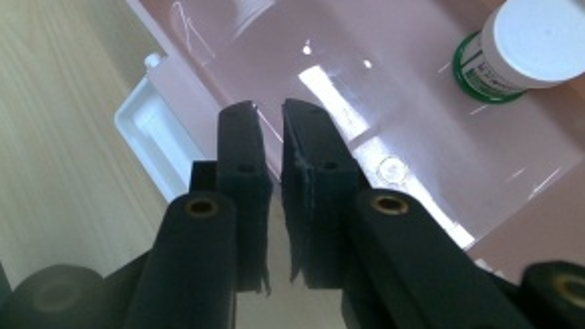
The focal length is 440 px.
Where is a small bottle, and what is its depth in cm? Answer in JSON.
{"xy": [537, 45], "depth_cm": 17.6}
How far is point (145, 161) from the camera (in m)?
0.142
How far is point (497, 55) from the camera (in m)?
0.180
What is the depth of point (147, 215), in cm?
24.3
